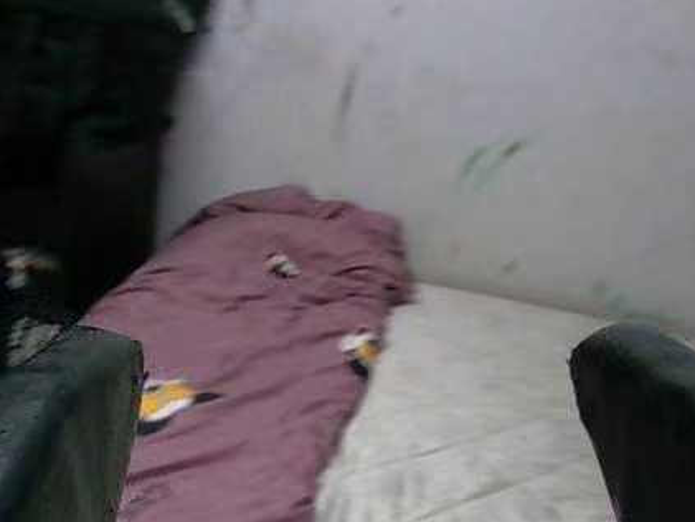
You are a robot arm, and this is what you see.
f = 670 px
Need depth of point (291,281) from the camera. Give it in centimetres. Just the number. 117.0
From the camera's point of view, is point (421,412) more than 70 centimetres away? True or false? True.
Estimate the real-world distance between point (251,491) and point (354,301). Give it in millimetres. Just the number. 532
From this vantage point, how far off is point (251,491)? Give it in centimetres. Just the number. 67.0
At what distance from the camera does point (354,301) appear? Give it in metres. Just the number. 1.164
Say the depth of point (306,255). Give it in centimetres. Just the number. 125.1
